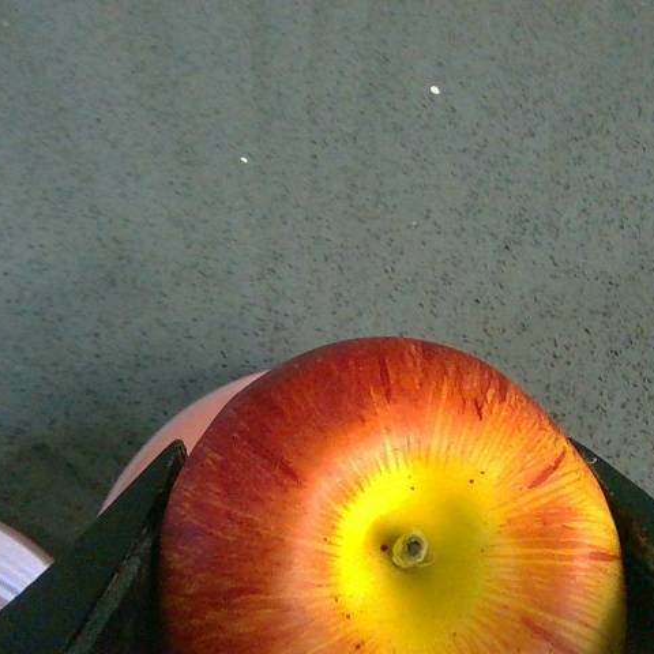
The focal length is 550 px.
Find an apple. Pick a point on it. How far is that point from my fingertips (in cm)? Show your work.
Where the fingertips would meet: at (361, 449), depth ≈ 10.2 cm
Apple: at (383, 500), depth ≈ 7.2 cm
Forward = object depth − fingertip depth = 7.2 − 10.2 = -3.0 cm
Right of the fingertips ≈ 0.0 cm
Down from the fingertips ≈ 0.0 cm
Total distance = √(forward² + right² + down²) = √((-3.0)² + 0.0² + 0.0²) = 3.0 cm
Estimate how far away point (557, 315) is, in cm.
25.6
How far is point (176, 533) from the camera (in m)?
0.072
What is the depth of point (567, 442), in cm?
7.9
